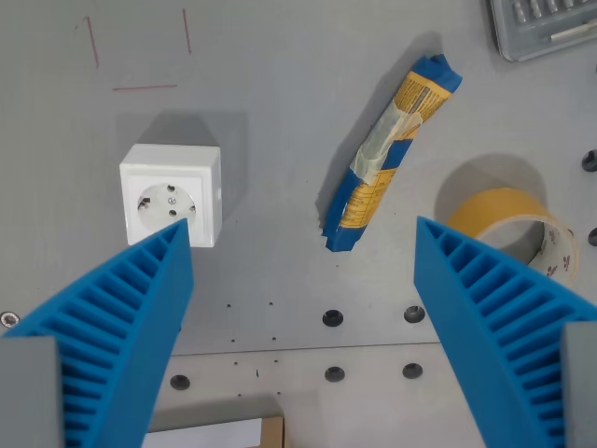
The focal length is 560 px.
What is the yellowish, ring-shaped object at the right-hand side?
It appears to be a roll of adhesive tape.
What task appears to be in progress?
The gripper appears to be open above the work surface, possibly preparing to pick something up.
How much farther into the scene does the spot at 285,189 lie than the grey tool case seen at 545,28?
Roughly 2.5 inches
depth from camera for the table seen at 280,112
Roughly 16.3 inches
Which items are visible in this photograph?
Wall socket, blue and yellow wrapped item, roll of tape, grey case, gripper fingers, table
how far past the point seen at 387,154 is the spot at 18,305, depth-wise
Roughly 3.4 inches
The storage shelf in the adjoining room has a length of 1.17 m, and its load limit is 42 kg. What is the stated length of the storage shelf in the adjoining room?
1.17 m
